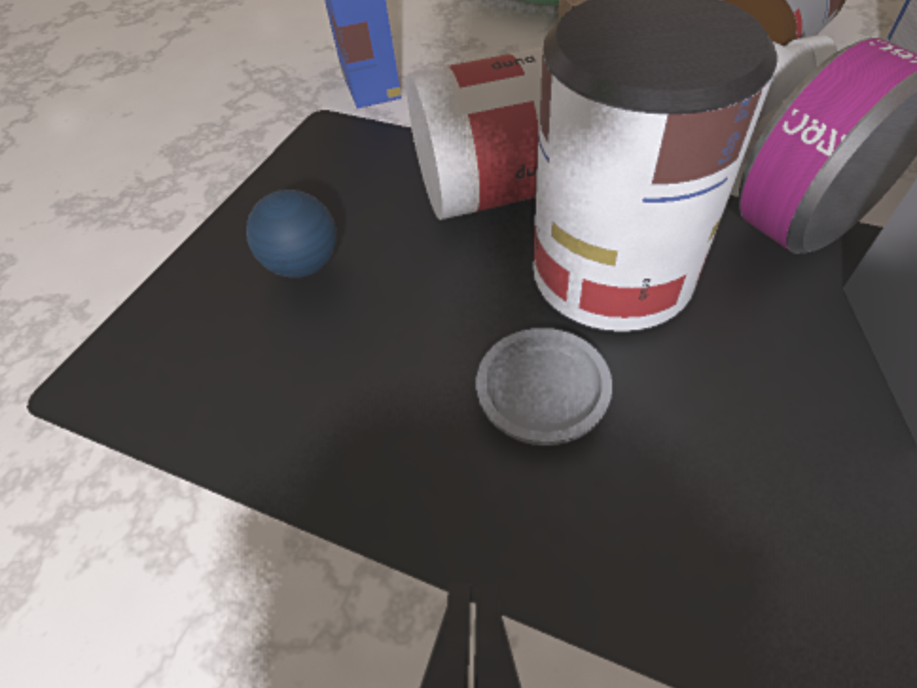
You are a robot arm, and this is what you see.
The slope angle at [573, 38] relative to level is 0°.
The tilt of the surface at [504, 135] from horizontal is 57°.
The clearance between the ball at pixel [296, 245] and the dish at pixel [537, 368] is 9.0 centimeters.
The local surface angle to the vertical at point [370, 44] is 0°.
